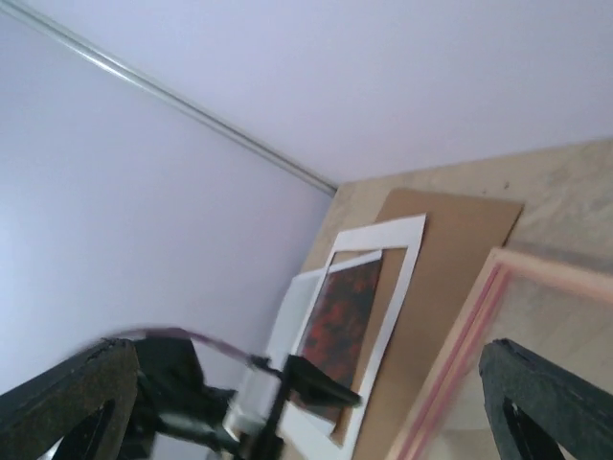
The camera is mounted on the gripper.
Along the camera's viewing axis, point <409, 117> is 51.9 centimetres out.
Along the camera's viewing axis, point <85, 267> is 81.9 centimetres out.
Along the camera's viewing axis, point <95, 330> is 83.2 centimetres out.
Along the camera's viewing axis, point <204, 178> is 89.7 centimetres out.
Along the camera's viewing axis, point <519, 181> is 45.4 centimetres out.
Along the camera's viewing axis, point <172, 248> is 88.1 centimetres out.
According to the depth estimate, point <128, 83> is 83.0 centimetres from the camera.
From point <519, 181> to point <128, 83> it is 80.2 centimetres.
